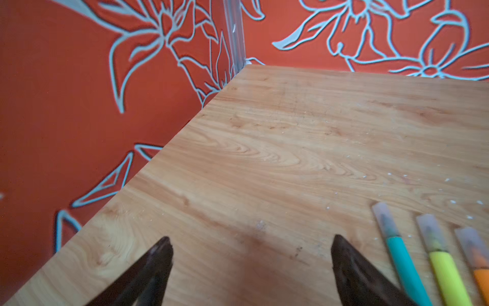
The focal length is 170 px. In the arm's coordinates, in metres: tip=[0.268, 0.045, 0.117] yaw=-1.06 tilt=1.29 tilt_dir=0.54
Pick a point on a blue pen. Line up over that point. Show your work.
Blue pen: at (410, 278)
Where the gripper would land: (258, 290)
Gap right in the image ≈ 0.133 m
Gap up in the image ≈ 0.001 m
Image right, in the arm's axes = (cos(yaw), sin(yaw)) = (cos(-1.06), sin(-1.06)) = (0.489, -0.872)
Image up, in the arm's axes = (-sin(yaw), cos(yaw)) = (0.872, 0.489)
Move = gap right · image right + gap up · image up = 0.133 · (0.489, -0.872) + 0.001 · (0.872, 0.489) = (0.066, -0.115) m
Target = tip + move = (0.268, 0.045) + (0.066, -0.115) = (0.334, -0.070) m
Length of the move = √(0.066² + (-0.115)²) = 0.133 m
Lined up before moving (within 0.02 m)? 0.133 ≥ 0.02, so no
